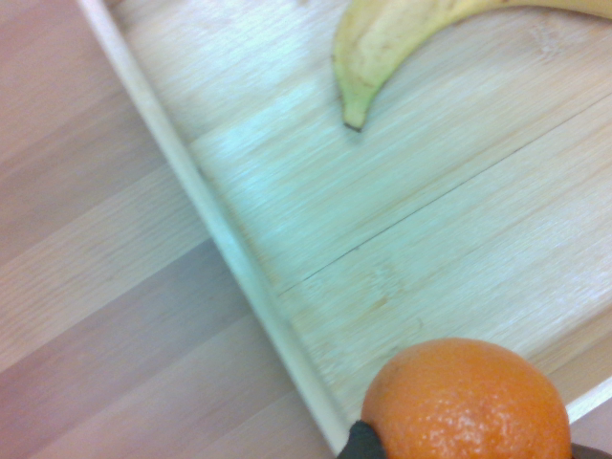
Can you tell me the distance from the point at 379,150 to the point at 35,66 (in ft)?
0.558

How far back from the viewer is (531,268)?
276 millimetres

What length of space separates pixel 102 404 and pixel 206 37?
0.597 ft

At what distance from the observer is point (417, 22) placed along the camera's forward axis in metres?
0.260

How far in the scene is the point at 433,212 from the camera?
27.7 cm

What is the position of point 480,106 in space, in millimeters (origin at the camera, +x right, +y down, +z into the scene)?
(83, -56, 279)

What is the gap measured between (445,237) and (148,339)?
0.493ft

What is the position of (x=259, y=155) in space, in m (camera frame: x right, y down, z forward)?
(-0.023, -0.033, 0.277)

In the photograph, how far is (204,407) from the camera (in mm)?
282

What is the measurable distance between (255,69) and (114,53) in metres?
0.064

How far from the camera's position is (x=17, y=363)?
277 mm

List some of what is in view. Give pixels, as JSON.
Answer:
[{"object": "tangerine", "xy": [466, 402]}]

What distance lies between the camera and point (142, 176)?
28.2cm

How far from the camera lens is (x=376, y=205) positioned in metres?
0.279

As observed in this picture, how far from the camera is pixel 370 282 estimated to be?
275 millimetres
